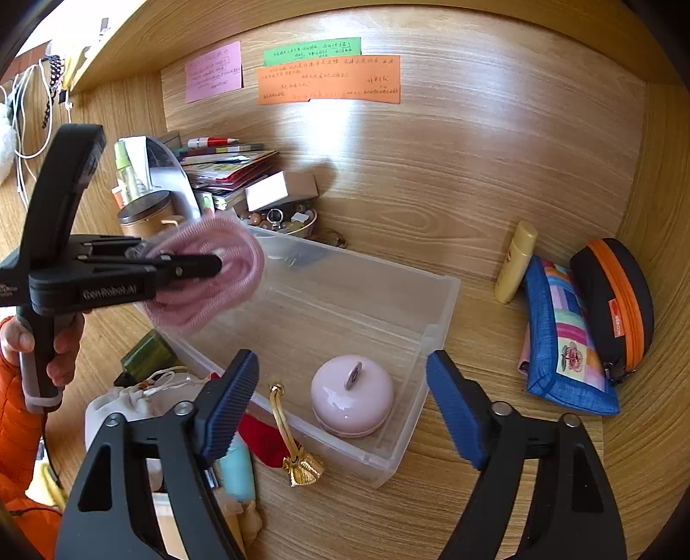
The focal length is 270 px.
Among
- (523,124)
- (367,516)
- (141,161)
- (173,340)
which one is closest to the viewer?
(367,516)

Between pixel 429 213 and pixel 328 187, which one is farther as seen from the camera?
pixel 328 187

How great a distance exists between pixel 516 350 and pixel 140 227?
48.9cm

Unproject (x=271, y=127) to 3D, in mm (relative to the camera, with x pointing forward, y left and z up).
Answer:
(342, 107, 228)

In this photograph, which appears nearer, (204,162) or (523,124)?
(523,124)

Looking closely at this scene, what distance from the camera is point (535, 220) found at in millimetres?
267

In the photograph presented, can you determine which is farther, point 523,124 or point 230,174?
point 230,174

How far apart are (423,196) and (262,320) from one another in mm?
247

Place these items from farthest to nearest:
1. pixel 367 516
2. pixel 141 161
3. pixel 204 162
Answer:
pixel 204 162
pixel 141 161
pixel 367 516

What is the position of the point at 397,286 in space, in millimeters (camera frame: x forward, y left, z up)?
(244, -48, -6)

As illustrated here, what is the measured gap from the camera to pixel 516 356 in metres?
0.236

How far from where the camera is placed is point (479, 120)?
236mm

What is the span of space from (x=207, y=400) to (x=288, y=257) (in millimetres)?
235

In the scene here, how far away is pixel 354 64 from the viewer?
0.246 m

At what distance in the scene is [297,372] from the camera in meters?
0.232

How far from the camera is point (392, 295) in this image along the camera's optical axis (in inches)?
9.98

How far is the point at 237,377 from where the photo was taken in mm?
86

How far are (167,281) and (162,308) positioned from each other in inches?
1.14

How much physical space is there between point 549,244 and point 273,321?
1.171ft

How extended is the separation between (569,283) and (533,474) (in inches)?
7.99

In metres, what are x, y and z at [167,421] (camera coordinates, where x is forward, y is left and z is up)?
(0.060, 0.054, -0.043)

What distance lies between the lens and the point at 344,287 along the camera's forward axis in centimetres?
27.9

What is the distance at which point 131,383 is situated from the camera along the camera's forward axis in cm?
17.6
